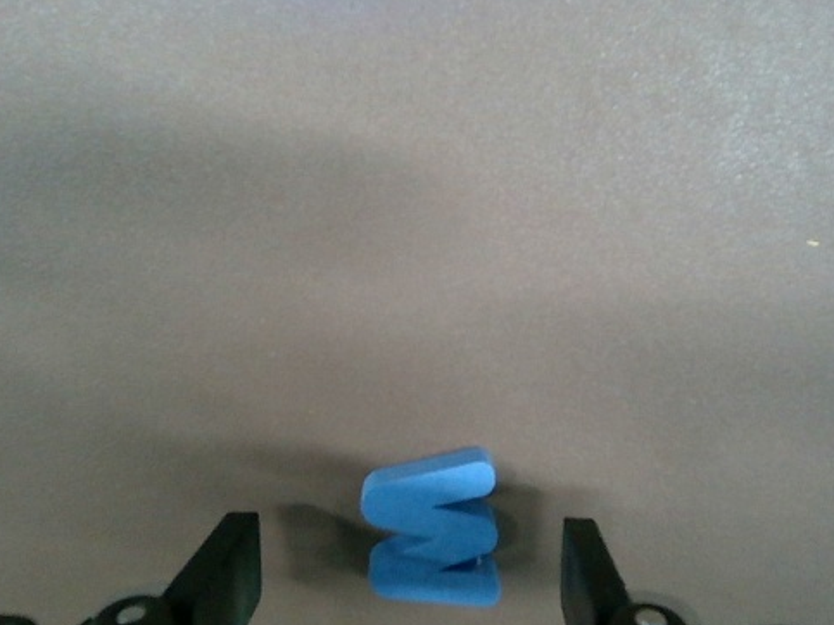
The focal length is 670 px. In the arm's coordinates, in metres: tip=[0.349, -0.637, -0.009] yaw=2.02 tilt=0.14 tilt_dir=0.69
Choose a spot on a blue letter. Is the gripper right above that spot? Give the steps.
Blue letter: pixel (432, 529)
Spot straight below the gripper: (410, 562)
Error right in the picture: about 0.005 m
Error up in the picture: about 0.013 m
Picture right, in the arm's axes = (cos(yaw), sin(yaw)) = (cos(2.02), sin(2.02)) = (-0.434, 0.901)
Picture up, in the arm's axes = (-sin(yaw), cos(yaw)) = (-0.901, -0.434)
Move = error right * picture right + error up * picture up = 0.005 * (-0.434, 0.901) + 0.013 * (-0.901, -0.434) = (-0.014, -0.001) m
Goal = tip + move = (0.349, -0.637) + (-0.014, -0.001) = (0.335, -0.638) m
Distance to move = sqrt((-0.014)^2 + (-0.001)^2) = 0.014 m
Lined up (within 0.02 m)? 0.014 < 0.02, so yes
